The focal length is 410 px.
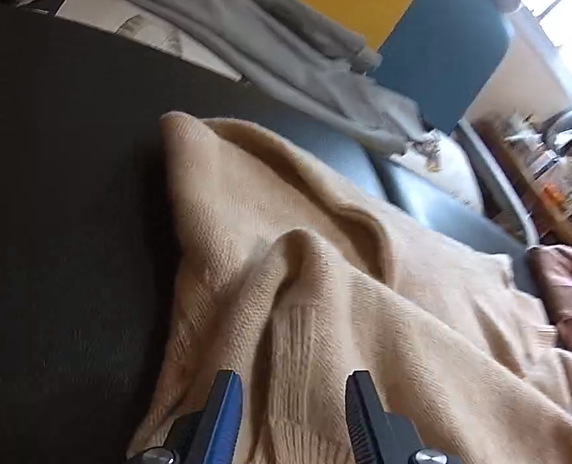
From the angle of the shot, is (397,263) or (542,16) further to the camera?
(542,16)

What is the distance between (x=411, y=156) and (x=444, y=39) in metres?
0.390

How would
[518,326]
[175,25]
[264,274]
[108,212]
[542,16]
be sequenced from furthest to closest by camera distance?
[542,16] → [175,25] → [518,326] → [108,212] → [264,274]

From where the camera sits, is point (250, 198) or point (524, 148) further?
point (524, 148)

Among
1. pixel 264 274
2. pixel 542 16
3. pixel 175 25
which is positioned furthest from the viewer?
pixel 542 16

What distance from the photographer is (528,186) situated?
48.94 inches

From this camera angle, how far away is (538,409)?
0.190 m

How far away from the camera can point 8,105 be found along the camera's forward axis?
21.0cm

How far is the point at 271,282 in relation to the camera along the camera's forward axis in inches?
6.80

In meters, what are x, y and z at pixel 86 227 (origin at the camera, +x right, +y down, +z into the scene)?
(-0.103, -0.004, 0.192)

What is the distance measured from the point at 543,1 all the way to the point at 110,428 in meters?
1.738

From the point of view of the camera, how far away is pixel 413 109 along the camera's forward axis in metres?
0.875

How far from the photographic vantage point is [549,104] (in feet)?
4.644

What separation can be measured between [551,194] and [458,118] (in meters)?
0.621

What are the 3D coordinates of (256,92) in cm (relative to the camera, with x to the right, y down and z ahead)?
(-3.0, -14.3, 39.8)

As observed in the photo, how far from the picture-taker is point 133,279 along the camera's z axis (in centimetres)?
18.9

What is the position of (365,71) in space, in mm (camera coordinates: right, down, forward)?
(183, -380, 888)

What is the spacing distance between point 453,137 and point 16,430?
1237mm

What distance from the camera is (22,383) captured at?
5.02 inches

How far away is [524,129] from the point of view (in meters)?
1.354

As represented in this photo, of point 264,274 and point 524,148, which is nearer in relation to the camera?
point 264,274

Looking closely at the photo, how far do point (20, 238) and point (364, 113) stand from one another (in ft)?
2.288

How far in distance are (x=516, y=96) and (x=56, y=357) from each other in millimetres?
1698
